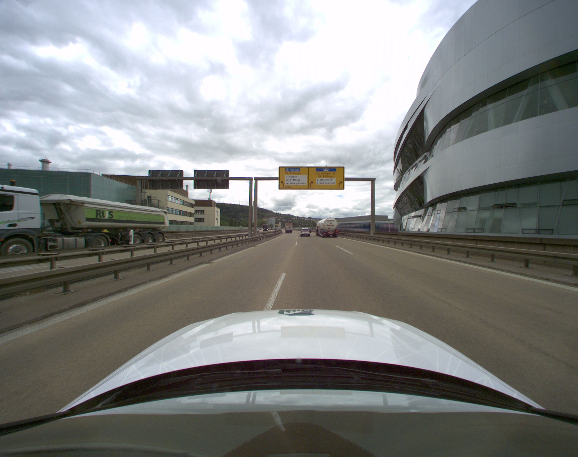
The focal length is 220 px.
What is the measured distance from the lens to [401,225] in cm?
7673

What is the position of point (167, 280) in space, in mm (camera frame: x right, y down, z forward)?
(-3895, 1631, 6692)

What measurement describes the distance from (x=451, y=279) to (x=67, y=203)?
17.6 metres

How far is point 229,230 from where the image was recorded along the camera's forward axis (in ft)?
220

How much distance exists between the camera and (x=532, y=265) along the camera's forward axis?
7.74m

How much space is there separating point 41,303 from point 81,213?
37.5ft

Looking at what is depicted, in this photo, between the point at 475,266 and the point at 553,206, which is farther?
the point at 553,206

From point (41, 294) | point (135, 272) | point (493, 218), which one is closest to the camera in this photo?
point (41, 294)

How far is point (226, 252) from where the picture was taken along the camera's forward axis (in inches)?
555

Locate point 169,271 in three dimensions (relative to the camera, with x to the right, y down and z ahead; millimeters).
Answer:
(-4507, 1575, 7873)

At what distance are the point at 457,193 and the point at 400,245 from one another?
29.6 metres

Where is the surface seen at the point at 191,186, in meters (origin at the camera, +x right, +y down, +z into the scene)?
(-12.66, -5.01, 27.07)

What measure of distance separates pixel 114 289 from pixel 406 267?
30.1 ft

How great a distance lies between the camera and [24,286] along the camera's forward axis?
4.02 meters

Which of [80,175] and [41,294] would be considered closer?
[41,294]

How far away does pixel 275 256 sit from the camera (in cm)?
1180

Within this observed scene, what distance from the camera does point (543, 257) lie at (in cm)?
664

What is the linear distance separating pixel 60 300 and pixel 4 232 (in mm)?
8867

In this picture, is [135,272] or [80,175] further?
[80,175]

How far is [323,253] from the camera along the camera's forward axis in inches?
515

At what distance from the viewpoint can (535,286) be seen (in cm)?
532

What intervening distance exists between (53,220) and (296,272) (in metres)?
12.6

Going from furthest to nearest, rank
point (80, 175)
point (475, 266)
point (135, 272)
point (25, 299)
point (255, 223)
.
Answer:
point (80, 175) > point (255, 223) > point (475, 266) > point (135, 272) > point (25, 299)
